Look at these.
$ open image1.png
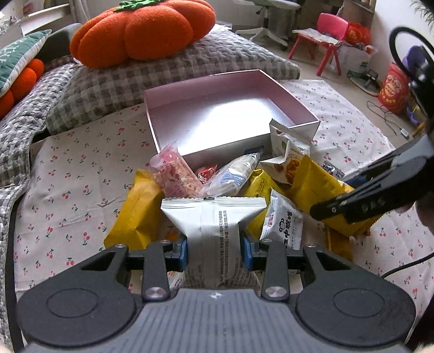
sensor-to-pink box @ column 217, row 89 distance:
40.1 centimetres
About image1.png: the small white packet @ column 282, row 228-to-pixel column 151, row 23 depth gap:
9.7 centimetres
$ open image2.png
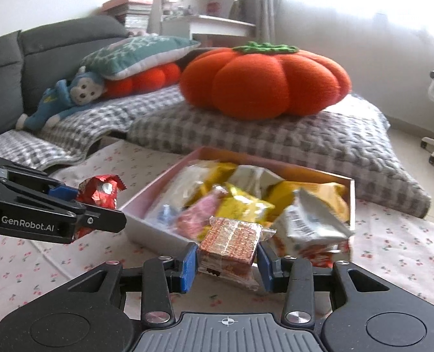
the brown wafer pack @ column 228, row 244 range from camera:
13.1 centimetres
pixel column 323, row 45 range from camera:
171.2 centimetres
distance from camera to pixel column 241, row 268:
12.3 centimetres
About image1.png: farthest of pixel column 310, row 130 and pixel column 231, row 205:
Pixel column 310, row 130
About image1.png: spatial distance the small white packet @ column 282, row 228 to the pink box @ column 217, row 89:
31.7 centimetres
